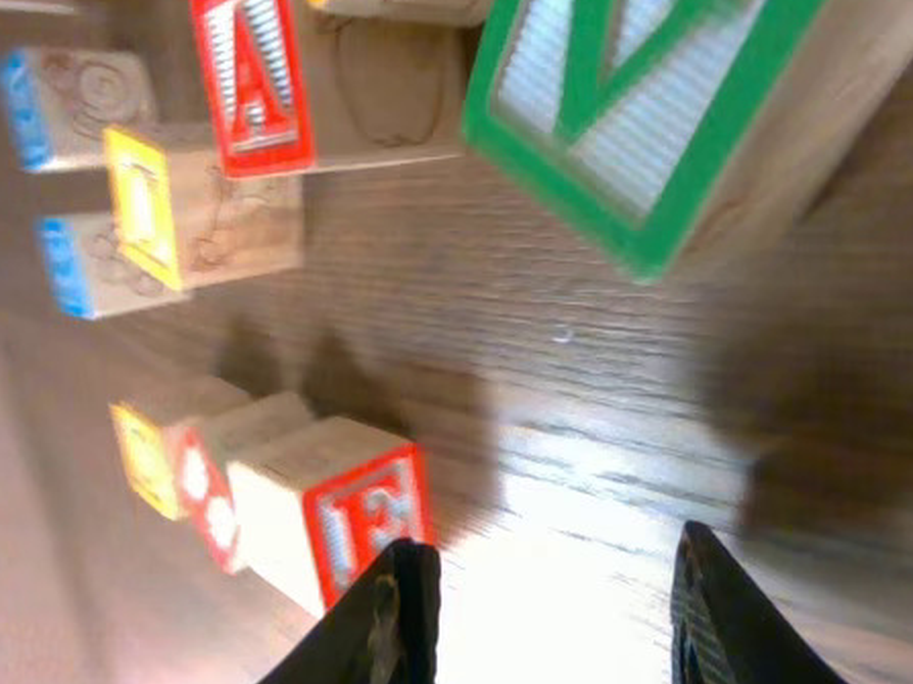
Prompt: Suppose the yellow-faced cube near 211,227 stays put and the green-bordered cube near 679,92 is blown away from it. Would the green-bordered cube near 679,92 drift to the right in the photo?
Response: yes

Prompt: If the yellow-faced cube near 211,227 shifted slightly right in the frame, would the horizontal distance between the yellow-faced cube near 211,227 and the green-bordered cube near 679,92 shrink?
Response: yes

Prompt: Would the lens need a longer focus distance for the yellow-faced cube near 211,227 than for the green-bordered cube near 679,92?
Response: yes

